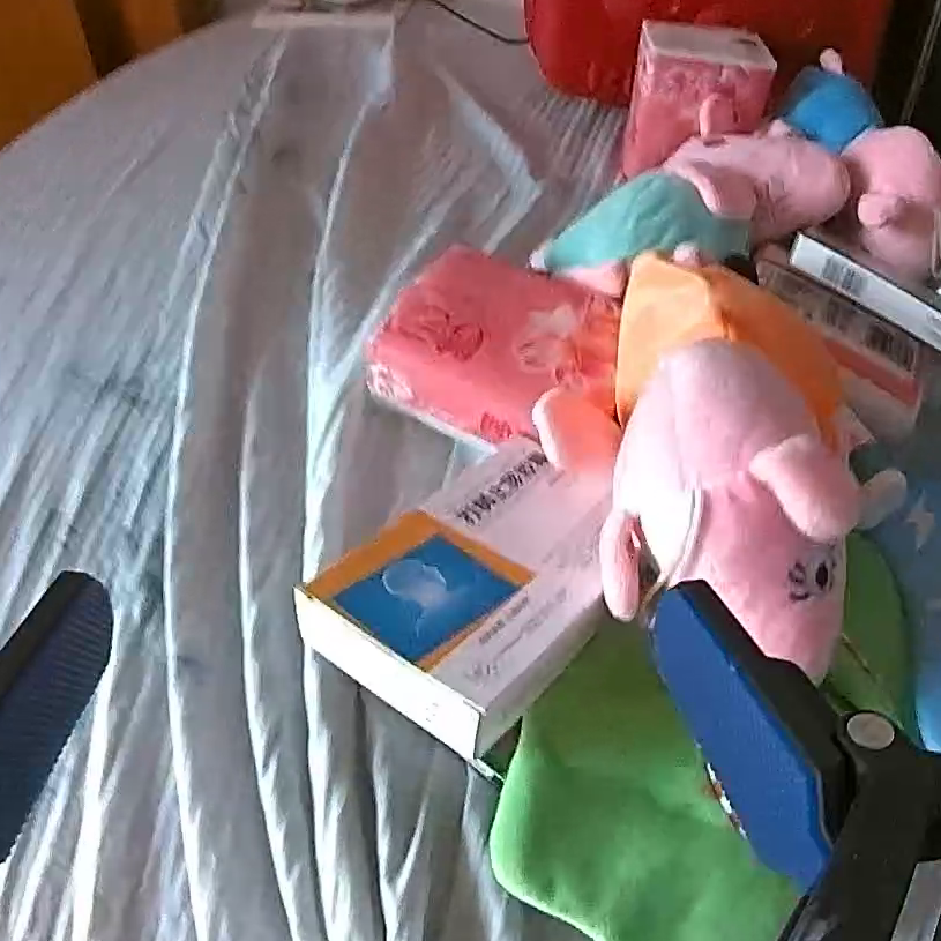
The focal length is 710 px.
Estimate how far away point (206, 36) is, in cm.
68.1
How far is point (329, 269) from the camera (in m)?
0.419
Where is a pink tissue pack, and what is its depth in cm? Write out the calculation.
Position in the image: (479, 335)
Edges: (388, 316), (609, 391)
Size in the image = √((609 − 388)² + (391 − 316)²) = 233 px
Actual size ≈ 10.3 cm
Depth = focal length × actual size / size in the image = 710 × 10.3 / 233 = 31.4 cm
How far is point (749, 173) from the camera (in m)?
0.342
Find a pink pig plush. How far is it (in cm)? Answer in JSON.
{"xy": [909, 204], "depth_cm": 30.6}
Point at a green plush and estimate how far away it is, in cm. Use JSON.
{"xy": [613, 835], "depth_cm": 17.6}
